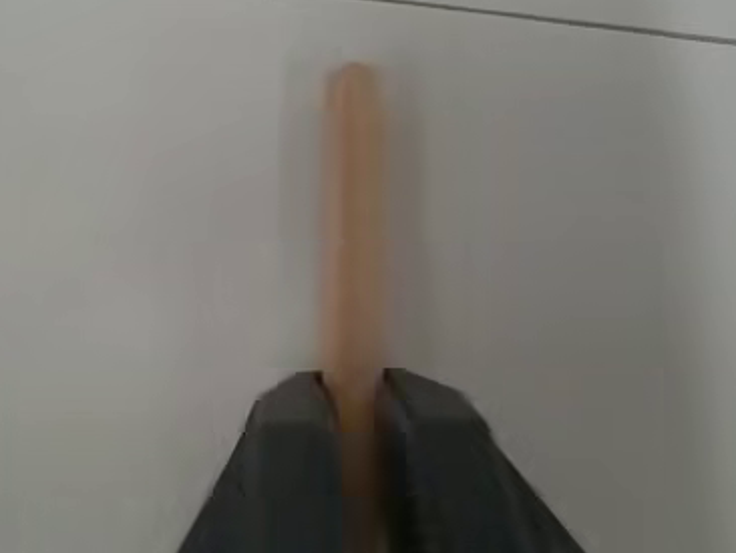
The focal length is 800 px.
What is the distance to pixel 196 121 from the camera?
11.1 cm

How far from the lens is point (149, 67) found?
0.11m

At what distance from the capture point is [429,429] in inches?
2.99

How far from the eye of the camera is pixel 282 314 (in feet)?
0.34

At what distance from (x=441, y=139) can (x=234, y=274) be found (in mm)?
35

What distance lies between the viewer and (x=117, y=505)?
94 mm

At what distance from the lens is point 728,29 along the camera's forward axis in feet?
0.42

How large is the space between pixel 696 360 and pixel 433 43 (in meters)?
0.06

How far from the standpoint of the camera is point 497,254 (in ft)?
0.36

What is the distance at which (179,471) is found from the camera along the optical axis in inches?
3.77

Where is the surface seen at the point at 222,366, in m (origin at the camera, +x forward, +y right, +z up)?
(0.100, -0.019, -0.012)

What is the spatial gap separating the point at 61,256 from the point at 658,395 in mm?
81

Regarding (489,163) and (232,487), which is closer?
(232,487)

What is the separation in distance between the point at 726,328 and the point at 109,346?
3.25 inches

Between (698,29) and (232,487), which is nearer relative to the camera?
(232,487)

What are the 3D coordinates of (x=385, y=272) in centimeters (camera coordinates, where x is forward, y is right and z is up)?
(10.6, 0.2, 0.0)

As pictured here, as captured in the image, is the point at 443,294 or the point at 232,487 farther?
the point at 443,294

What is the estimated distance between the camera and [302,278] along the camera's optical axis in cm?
10.4

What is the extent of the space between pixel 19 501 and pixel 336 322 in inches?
1.82

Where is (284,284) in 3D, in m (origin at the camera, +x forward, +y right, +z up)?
(0.104, -0.011, -0.001)
